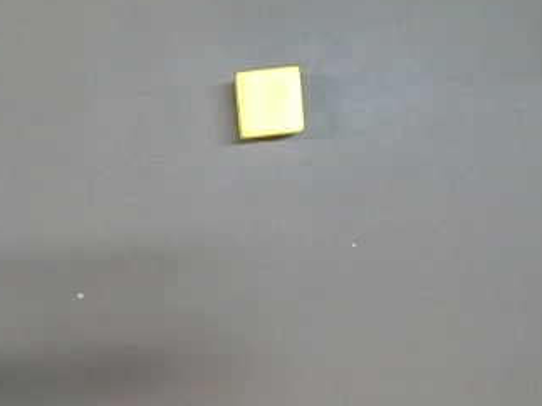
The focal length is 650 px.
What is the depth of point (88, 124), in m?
0.550
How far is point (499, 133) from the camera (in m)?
0.545
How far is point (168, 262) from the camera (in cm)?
57.0
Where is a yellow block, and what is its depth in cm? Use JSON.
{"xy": [269, 93], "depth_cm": 50.0}
